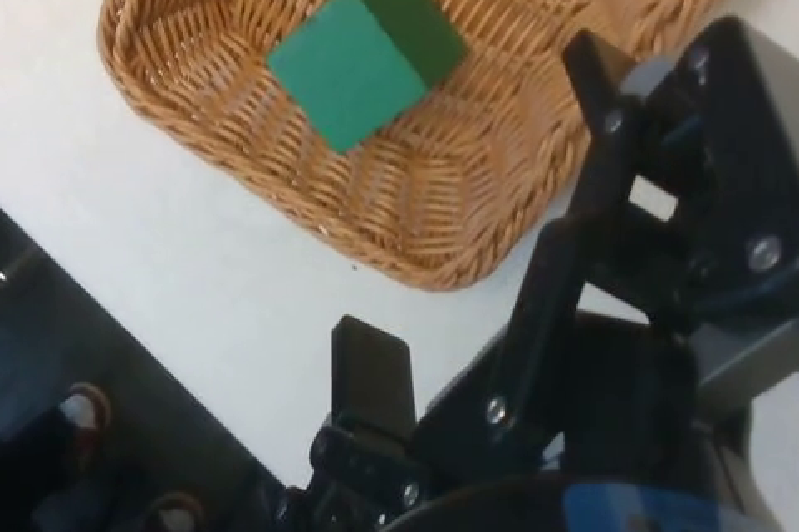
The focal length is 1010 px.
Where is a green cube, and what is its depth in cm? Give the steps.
Position in the image: (364, 54)
Endpoints: (299, 107), (434, 2)
Apparent size = sqrt((434 - 299)^2 + (107 - 2)^2) = 171 px
Physical size ≈ 6.8 cm
Depth = focal length * physical size / apparent size = 1010 * 6.8 / 171 = 40.2 cm
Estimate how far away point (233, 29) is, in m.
0.457
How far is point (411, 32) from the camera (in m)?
0.382
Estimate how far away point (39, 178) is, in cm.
58.1
